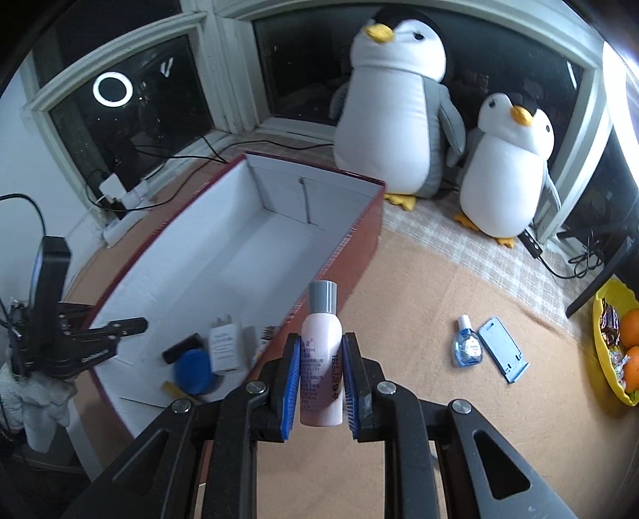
- distance from camera to the surface at column 405, row 348: 23.6 centimeters.
- camera depth of the surface at column 153, row 294: 24.4 centimeters.
- foreground pick, the surface at column 229, row 280 vs the surface at column 137, row 308: The surface at column 137, row 308.
- lens-to-surface at column 501, row 209 distance: 25.0 centimeters.
- distance from camera to the surface at column 296, row 197: 30.8 centimeters.
- the surface at column 405, row 348 ↔ the surface at column 229, row 280 distance: 22.2 centimeters.
